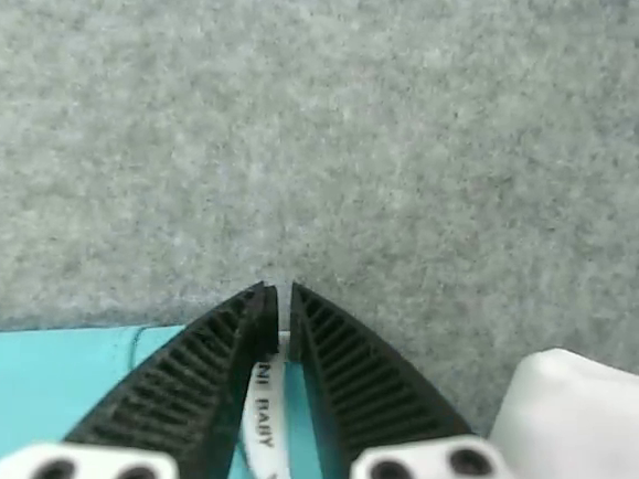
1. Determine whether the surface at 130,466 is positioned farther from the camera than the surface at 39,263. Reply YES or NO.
NO
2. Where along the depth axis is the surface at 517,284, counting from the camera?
Around 14.7 centimeters.
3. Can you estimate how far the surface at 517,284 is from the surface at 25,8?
roughly 16.8 centimeters
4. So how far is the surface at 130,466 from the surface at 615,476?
I'd say 12.6 centimeters.
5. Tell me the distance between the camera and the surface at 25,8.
15.0 centimeters or so.
